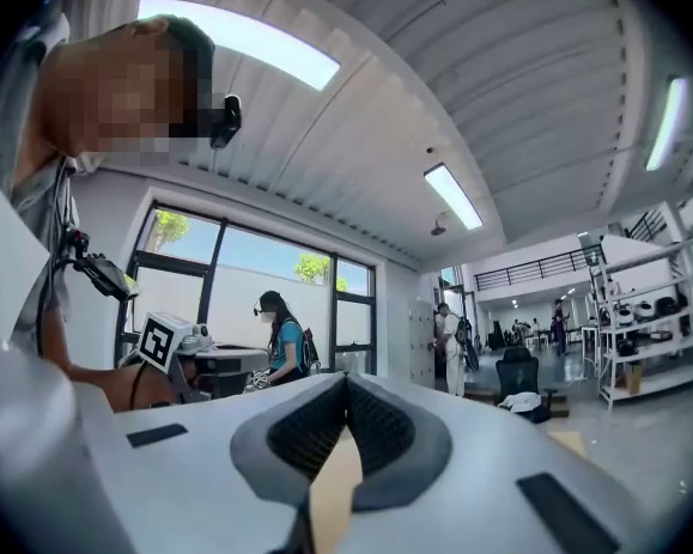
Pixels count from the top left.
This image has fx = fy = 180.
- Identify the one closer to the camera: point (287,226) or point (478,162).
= point (478,162)
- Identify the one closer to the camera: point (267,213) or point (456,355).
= point (267,213)
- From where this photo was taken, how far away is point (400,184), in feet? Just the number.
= 6
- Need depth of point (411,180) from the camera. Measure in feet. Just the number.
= 6
